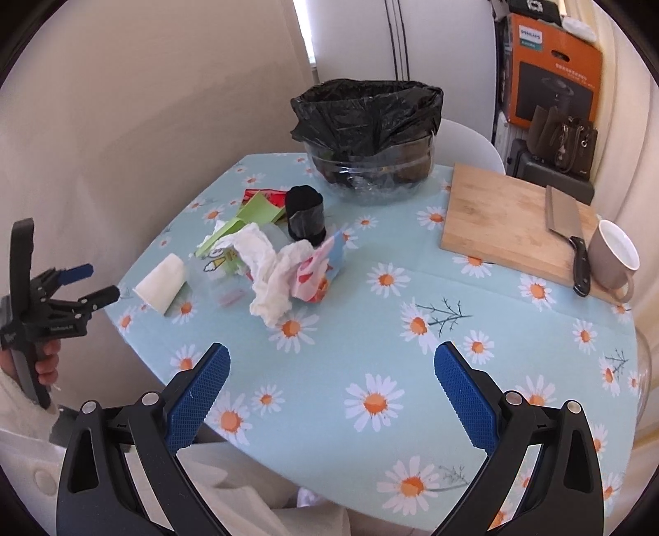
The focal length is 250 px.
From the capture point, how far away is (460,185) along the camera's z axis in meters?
0.396

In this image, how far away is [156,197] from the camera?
20.04 inches

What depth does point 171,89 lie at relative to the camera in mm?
426

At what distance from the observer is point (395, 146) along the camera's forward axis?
315 millimetres

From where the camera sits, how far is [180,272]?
354 mm

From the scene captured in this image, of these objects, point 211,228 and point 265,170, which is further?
point 265,170

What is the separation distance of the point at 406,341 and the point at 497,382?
0.385 ft

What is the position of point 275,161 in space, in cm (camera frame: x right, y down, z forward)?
(-14.2, -30.3, 62.1)

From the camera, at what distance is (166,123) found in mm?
458

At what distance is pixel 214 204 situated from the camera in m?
0.536

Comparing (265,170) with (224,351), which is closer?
(224,351)

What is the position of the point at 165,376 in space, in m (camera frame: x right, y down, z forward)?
(-0.229, 0.143, 0.281)

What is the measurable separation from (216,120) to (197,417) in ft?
2.538

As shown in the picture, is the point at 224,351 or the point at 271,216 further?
the point at 271,216

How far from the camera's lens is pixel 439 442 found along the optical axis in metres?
0.188

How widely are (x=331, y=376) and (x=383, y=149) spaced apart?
0.294 meters

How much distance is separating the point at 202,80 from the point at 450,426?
89.4 cm
